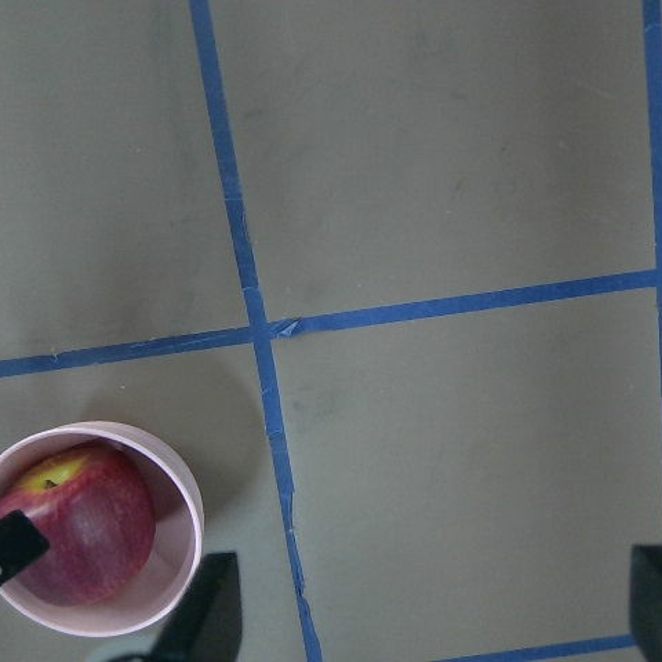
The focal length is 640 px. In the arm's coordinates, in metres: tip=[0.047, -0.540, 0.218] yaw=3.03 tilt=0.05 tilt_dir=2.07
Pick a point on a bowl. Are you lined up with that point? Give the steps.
Bowl: at (149, 596)
Spot straight below the gripper: (396, 379)
Offset right in the image ≈ -0.140 m
Offset up in the image ≈ -0.113 m
Image right, in the arm's axes = (cos(yaw), sin(yaw)) = (cos(3.03), sin(3.03)) = (-0.994, 0.111)
Image up, in the arm's axes = (-sin(yaw), cos(yaw)) = (-0.111, -0.994)
Move = offset right * image right + offset up * image up = -0.140 * (-0.994, 0.111) + (-0.113) * (-0.111, -0.994) = (0.152, 0.097) m
New position = tip + move = (0.047, -0.540) + (0.152, 0.097) = (0.199, -0.443) m
Length of the move = sqrt(0.152^2 + 0.097^2) = 0.180 m
Lined up (within 0.02 m)? 0.180 >= 0.02, so no
